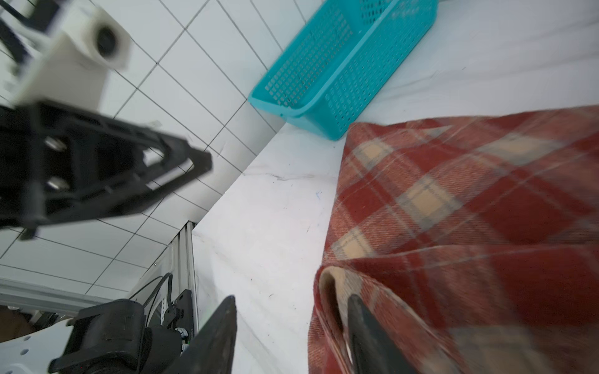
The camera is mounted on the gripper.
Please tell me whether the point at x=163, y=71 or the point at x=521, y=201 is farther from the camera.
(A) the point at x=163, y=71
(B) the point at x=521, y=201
(A)
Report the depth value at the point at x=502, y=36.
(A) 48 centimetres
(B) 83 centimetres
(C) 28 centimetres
(C)
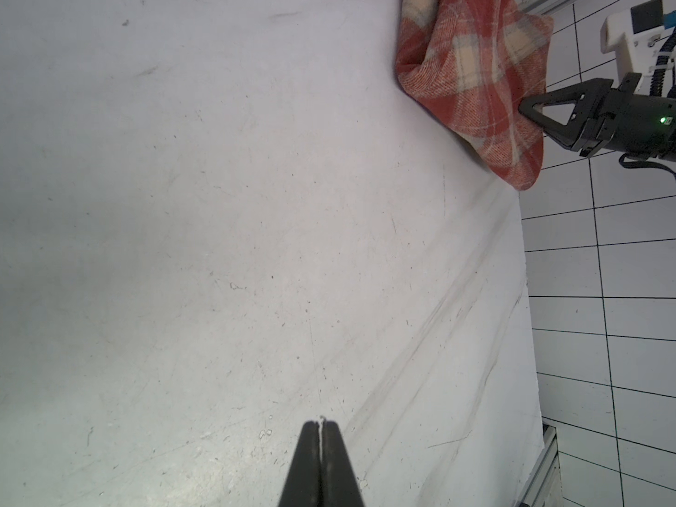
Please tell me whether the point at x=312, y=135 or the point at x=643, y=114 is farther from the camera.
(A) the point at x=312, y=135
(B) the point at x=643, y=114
(B)
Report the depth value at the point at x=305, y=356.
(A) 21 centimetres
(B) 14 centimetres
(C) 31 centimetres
(A)
